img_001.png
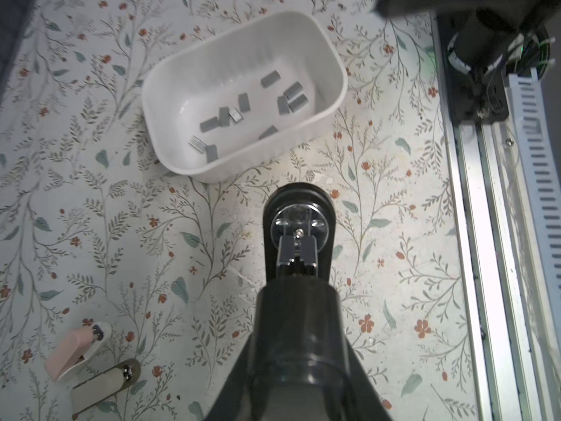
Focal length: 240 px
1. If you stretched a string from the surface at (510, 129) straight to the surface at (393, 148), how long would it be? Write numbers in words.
sixteen centimetres
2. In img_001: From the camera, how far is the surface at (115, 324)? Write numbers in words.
thirty-one centimetres
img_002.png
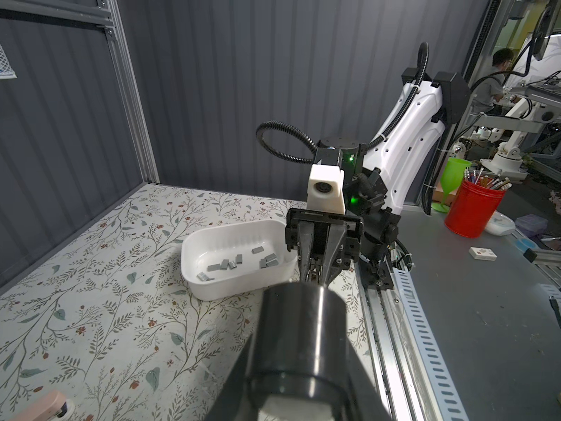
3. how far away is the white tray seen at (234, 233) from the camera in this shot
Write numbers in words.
sixty centimetres
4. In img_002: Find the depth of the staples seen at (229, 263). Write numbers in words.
fifty-seven centimetres
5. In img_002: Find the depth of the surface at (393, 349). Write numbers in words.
forty-three centimetres
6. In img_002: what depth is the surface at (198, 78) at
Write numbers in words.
seventy-four centimetres
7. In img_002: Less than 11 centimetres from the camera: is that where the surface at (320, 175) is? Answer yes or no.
no
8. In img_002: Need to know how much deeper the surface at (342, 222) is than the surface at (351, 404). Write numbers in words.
twenty-three centimetres
